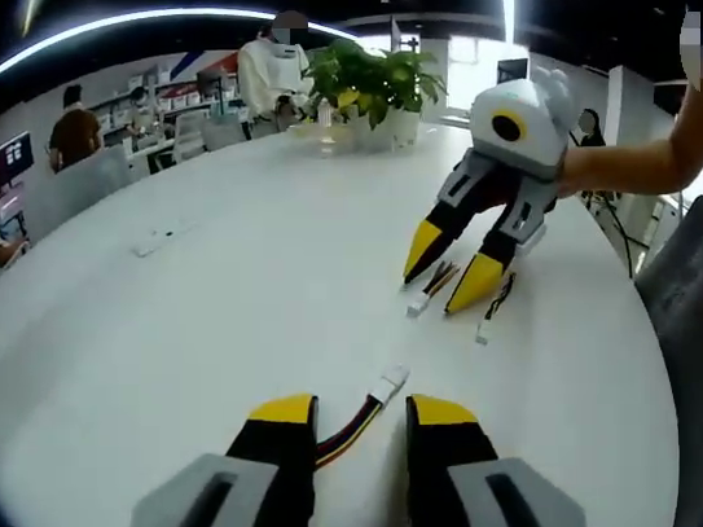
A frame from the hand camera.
(1) How far does the camera sit from point x=238, y=286?
Solution: About 0.219 metres
(2) At what distance from the camera does point x=167, y=298 appear?
Solution: About 0.206 metres
(3) Work out how far point x=251, y=391 is from the camera's viewpoint.
Solution: About 0.139 metres
(4) please estimate depth for point x=559, y=339
Solution: About 0.156 metres
(5) Work out how much farther point x=137, y=328 lies from the camera than point x=180, y=443 does.
Solution: About 0.069 metres
